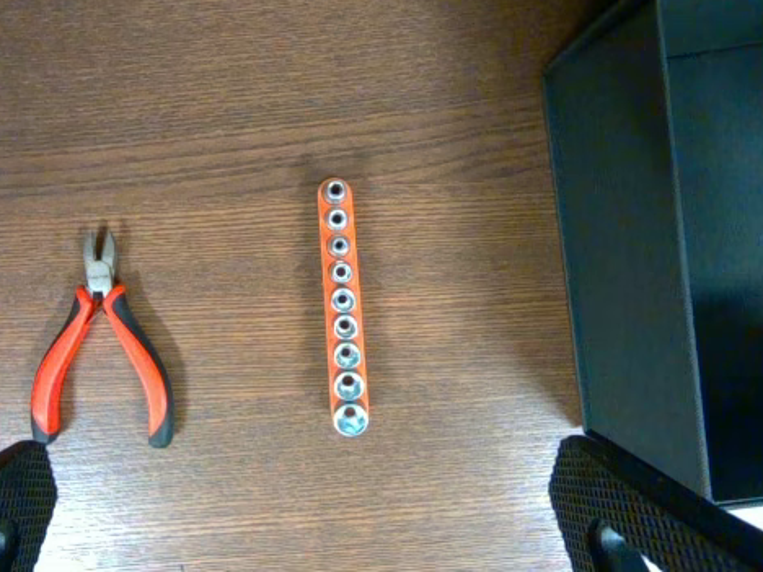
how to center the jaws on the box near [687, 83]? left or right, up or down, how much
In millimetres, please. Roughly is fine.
right 183 and up 46

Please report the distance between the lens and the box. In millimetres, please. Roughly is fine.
251

